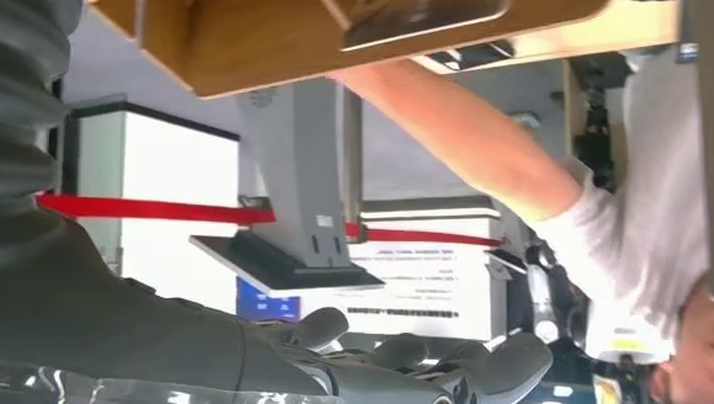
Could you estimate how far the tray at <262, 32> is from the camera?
It's roughly 0.24 meters from the lens.
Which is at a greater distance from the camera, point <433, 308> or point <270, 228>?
Point <433, 308> lies farther out.
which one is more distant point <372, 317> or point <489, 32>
Farther: point <372, 317>
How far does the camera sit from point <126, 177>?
It's roughly 3.31 meters from the lens.
